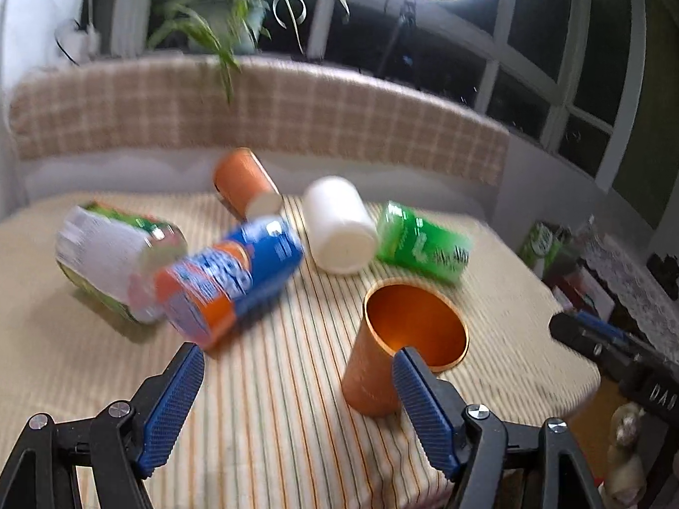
How far away from the viewer does the orange paper cup at pixel (243,181) sit? No need to be exact. -> Approximately 35 centimeters
How wide must the gripper open to fit around the white cup at pixel (339,225)? No need to be exact. -> Approximately 7 centimeters
From the camera, how far is the white cup at pixel (339,225)? No need to be exact. -> Approximately 28 centimeters
Estimate, in the real 3D scene, the distance from the green bottle at pixel (411,241) to the copper-orange metal cup at pixel (402,312). No need to be exact. -> Approximately 14 centimeters
